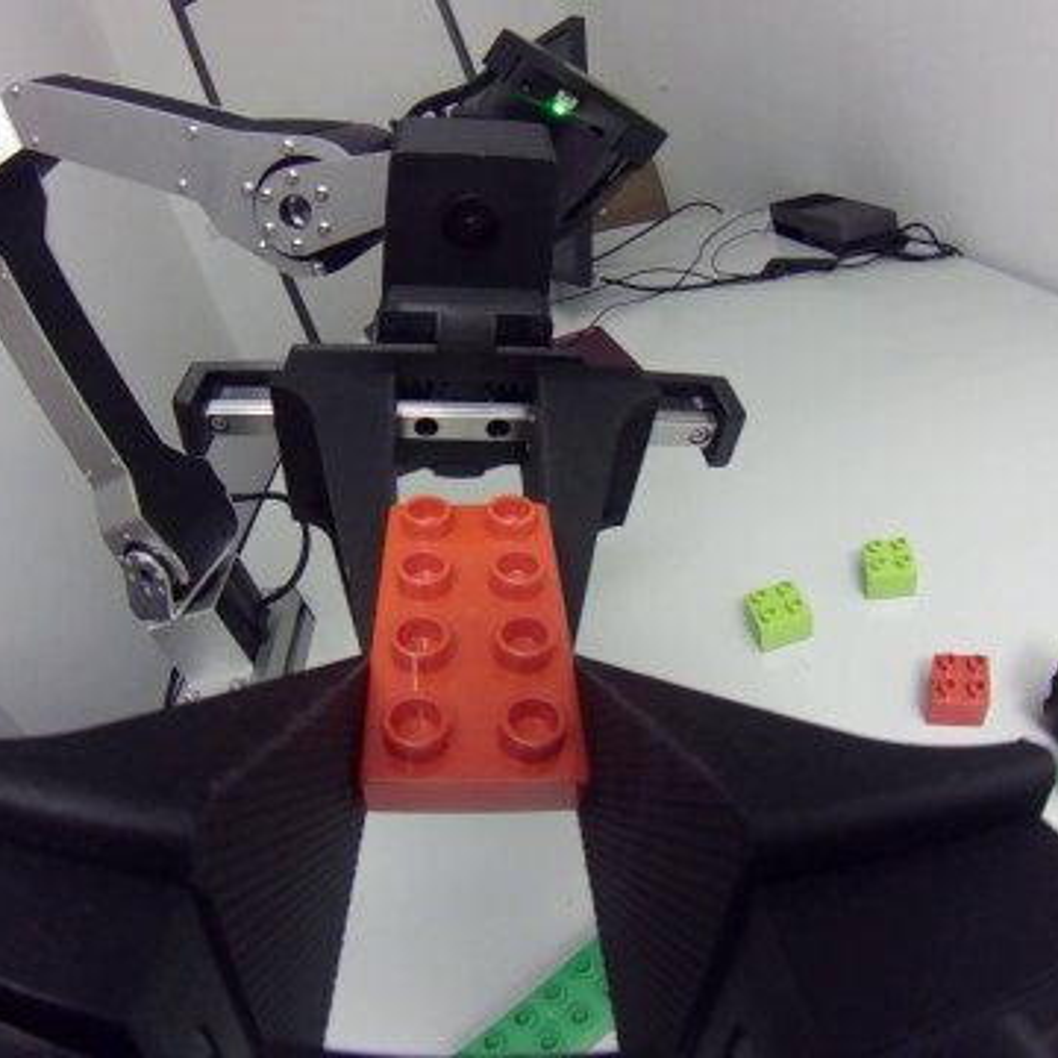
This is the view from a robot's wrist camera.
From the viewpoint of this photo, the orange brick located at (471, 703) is 9 centimetres away.
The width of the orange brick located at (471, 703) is 3 centimetres.
